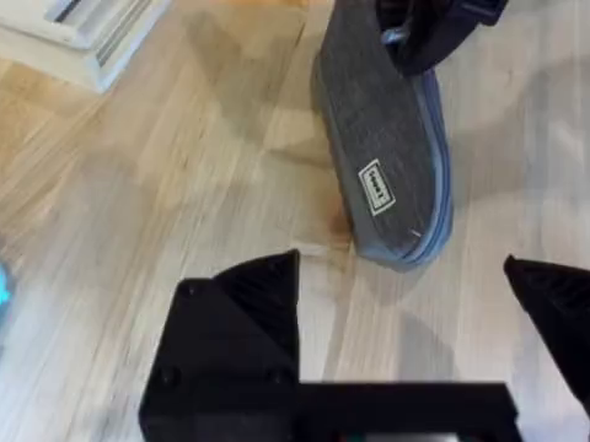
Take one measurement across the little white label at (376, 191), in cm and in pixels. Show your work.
True size ≈ 3.6 cm
Edge pixels: (366, 165), (385, 211)
Size in pixels = sqrt((385 - 366)^2 + (211 - 165)^2) = 50 px
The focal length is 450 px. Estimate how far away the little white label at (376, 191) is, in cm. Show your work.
Distance from the camera = focal length * true size / size in pixels = 450 * 3.6 / 50 = 32.4 cm
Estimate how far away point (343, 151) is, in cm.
34.6
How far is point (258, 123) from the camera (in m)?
0.384
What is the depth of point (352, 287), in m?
0.342
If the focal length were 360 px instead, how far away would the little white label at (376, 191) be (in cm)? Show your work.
Distance from the camera = focal length * true size / size in pixels = 360 * 3.6 / 50 = 25.9 cm
